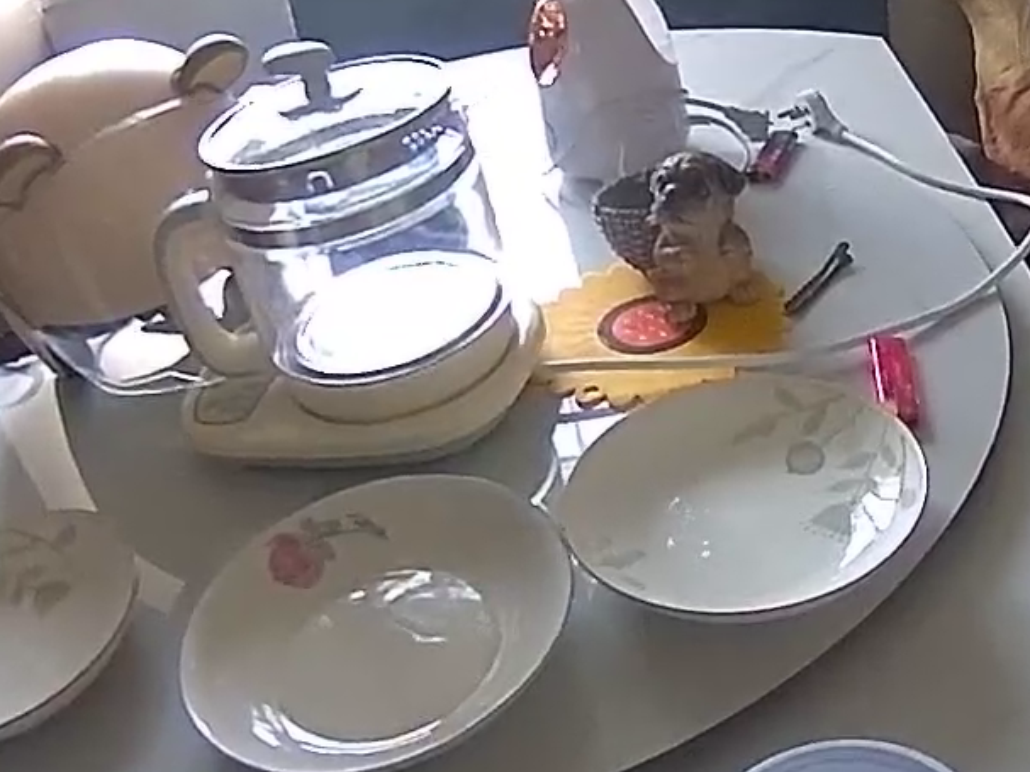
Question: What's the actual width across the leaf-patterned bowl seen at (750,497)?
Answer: approx. 18.6 cm

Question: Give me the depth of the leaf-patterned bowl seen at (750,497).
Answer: approx. 67.6 cm

